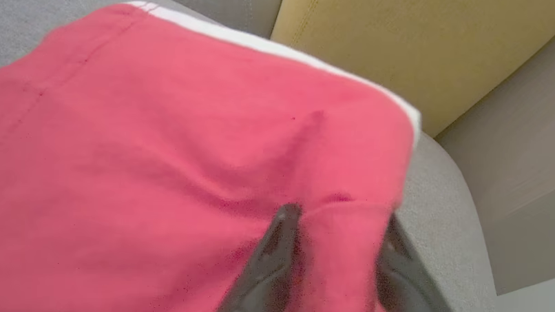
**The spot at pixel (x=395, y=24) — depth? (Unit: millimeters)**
397mm

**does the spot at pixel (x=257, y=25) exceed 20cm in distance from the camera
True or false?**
true

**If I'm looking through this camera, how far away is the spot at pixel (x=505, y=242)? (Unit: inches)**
16in

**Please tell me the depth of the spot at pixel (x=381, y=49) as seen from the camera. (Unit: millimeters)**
424mm

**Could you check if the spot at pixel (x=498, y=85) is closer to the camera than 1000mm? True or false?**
true

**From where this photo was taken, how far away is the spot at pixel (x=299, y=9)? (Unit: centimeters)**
45cm

